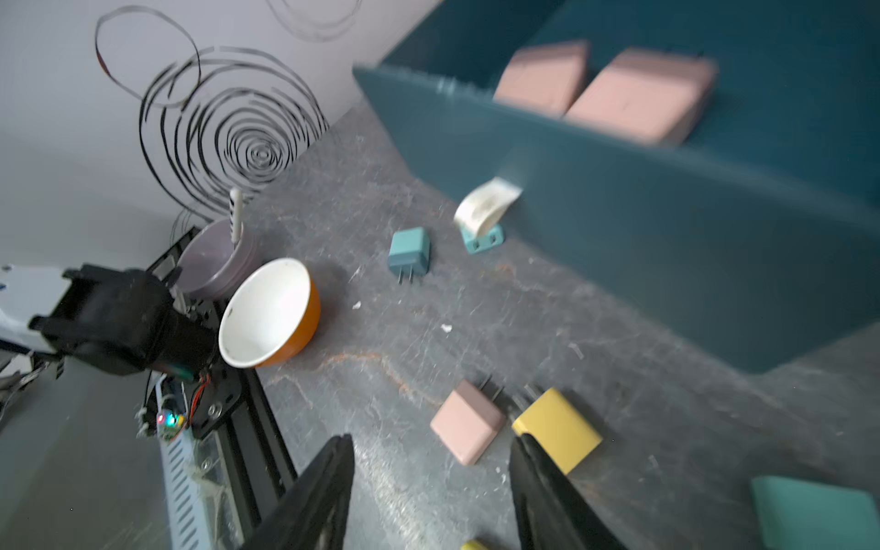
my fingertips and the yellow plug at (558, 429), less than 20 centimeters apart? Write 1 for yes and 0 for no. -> 1
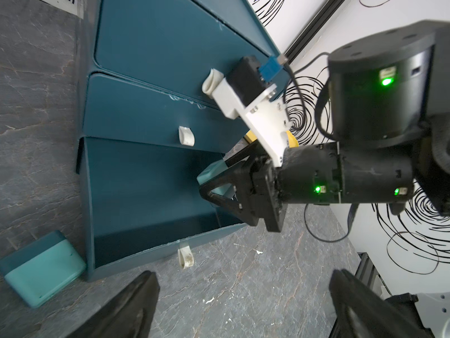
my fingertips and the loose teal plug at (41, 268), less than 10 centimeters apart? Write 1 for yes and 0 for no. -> 0
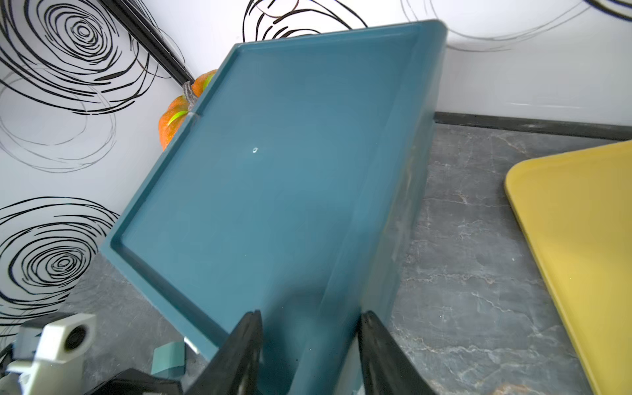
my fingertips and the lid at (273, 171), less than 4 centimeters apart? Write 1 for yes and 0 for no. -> 0
